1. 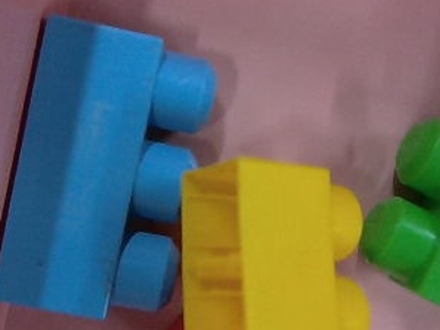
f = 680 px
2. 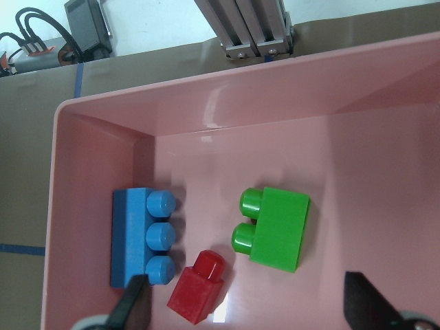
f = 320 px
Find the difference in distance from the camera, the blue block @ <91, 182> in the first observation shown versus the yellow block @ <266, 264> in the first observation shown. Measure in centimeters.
Approx. 4.4 centimeters.
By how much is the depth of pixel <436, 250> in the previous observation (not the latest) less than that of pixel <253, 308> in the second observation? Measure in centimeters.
5.8 centimeters.
